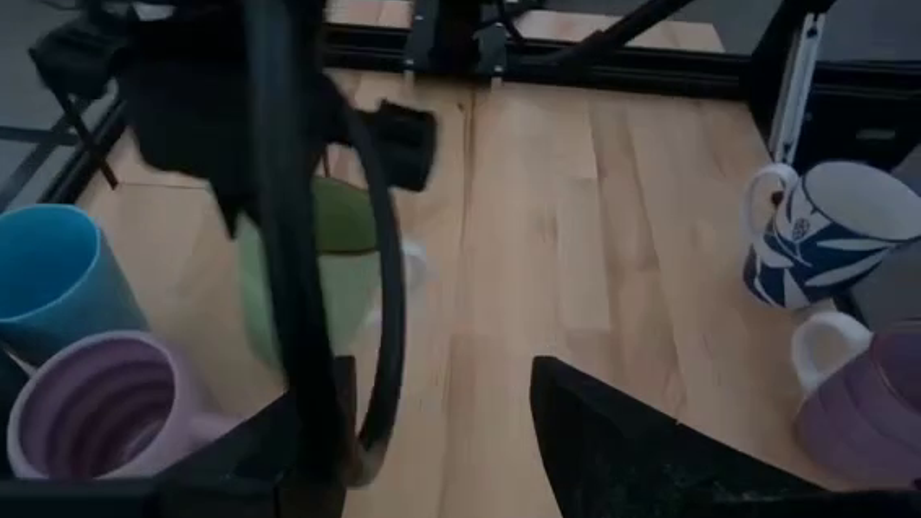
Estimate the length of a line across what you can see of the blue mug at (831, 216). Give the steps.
Physical size ≈ 10.7 cm
Edge pixels: (831, 162), (831, 295)
Size in the image = 295 - 162 = 133 px
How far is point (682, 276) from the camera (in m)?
0.487
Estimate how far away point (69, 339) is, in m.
0.306
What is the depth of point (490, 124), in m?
0.613
